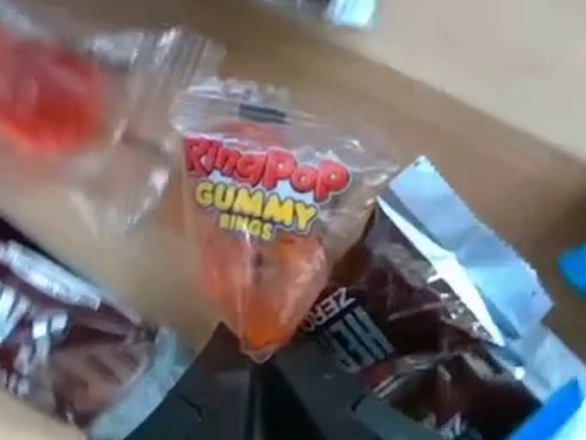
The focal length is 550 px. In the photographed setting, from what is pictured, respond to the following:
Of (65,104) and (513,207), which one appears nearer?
(65,104)

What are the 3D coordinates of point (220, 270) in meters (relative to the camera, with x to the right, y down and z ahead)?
(-0.013, 0.009, 0.099)

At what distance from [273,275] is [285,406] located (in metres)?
0.026

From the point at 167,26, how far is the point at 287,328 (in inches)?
2.25

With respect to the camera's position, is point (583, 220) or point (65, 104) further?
point (583, 220)

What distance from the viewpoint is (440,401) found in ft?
0.344

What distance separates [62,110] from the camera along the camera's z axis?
0.094 m

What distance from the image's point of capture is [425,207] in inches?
4.05

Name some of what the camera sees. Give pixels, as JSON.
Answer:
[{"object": "clear Ring Pop gummy packet", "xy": [268, 219]}]

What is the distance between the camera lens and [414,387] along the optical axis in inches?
4.11

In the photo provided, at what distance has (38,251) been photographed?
0.100 meters

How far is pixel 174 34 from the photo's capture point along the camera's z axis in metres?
0.097

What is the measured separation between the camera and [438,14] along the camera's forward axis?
0.342 ft

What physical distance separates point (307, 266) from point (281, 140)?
2.2 cm

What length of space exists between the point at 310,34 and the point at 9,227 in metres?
0.066

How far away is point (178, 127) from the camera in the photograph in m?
0.098

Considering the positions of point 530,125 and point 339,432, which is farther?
point 530,125

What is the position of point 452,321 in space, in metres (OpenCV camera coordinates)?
(0.027, 0.018, 0.102)
